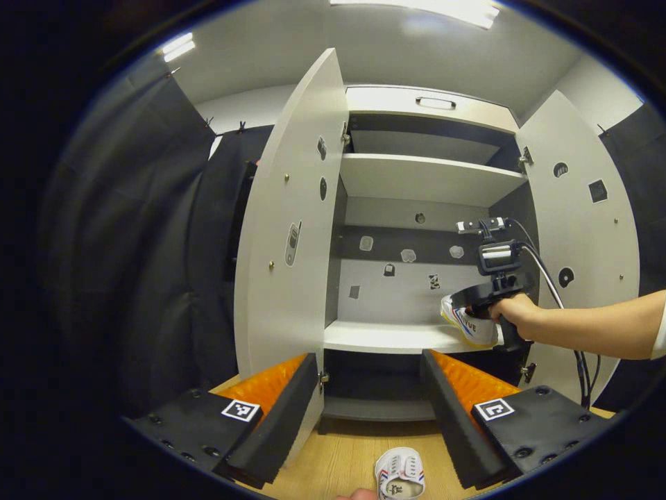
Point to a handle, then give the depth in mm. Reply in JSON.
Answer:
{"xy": [435, 104], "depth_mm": 484}

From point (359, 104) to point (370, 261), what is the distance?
0.550m

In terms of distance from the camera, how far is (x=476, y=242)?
62.6 cm

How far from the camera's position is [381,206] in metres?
0.668

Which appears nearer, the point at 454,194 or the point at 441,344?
the point at 441,344

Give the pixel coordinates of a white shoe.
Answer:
(468, 328)

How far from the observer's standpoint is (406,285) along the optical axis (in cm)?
64.6

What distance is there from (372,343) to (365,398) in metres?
0.198

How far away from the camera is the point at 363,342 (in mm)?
418

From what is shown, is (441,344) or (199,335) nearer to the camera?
(441,344)

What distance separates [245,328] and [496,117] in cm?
82.7

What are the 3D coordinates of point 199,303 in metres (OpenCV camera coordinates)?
(-0.553, 0.240, 0.767)

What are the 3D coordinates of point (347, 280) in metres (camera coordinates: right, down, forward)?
(0.044, 0.107, 0.669)

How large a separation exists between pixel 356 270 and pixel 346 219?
18.2 centimetres

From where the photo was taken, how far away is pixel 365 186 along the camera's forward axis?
61.5 cm

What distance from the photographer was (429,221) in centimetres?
65.0

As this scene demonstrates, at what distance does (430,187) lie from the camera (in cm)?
56.2

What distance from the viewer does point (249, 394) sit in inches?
3.43
